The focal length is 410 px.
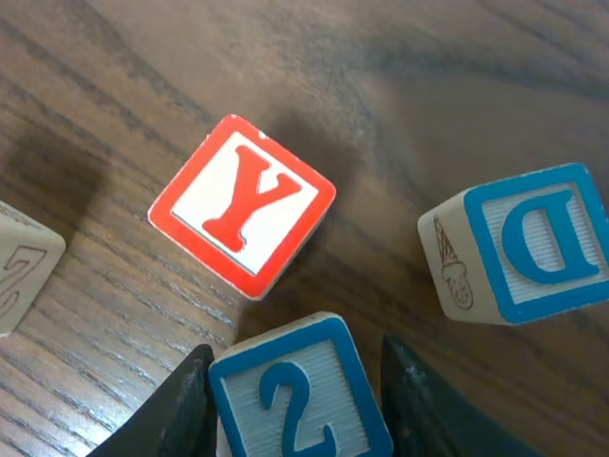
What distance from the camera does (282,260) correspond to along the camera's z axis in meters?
0.08

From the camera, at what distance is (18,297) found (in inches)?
3.93

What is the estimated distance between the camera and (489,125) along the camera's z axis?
0.413ft

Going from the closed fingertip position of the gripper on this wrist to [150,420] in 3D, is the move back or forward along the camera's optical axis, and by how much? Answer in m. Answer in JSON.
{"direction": "back", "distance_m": 0.032}

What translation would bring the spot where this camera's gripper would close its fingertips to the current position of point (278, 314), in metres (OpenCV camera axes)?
(-0.003, -0.011, 0.017)

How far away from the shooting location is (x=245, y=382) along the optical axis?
78mm

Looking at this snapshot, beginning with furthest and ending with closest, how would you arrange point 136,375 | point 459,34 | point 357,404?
point 459,34
point 136,375
point 357,404

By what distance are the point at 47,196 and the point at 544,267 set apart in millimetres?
126

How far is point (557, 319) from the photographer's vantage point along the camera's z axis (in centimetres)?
11.7

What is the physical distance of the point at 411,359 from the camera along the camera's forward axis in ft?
0.27

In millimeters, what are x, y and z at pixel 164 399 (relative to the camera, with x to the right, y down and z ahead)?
(-24, 29, 69)

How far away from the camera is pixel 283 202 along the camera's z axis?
0.09 meters

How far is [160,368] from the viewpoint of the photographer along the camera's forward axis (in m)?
0.11

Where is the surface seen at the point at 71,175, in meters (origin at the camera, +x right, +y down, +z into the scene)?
(-0.066, -0.015, 0.114)

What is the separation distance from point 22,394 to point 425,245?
0.11 meters

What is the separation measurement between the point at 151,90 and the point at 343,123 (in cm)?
5.8

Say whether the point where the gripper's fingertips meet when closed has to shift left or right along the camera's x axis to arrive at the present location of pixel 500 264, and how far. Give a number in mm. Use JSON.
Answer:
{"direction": "right", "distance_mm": 45}

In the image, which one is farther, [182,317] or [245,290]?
[182,317]

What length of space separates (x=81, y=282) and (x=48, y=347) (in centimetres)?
1.8

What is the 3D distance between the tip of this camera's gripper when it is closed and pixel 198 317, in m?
0.03

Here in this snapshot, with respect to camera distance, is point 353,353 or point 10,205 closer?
point 353,353

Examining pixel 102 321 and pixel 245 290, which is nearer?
pixel 245 290

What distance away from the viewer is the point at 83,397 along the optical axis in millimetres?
104

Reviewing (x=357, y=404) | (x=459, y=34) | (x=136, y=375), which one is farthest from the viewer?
(x=459, y=34)

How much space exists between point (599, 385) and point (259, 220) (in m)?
0.10

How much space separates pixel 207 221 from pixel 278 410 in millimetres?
40

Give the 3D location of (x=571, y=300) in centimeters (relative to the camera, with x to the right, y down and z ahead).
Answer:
(5.5, 1.5, 8.7)
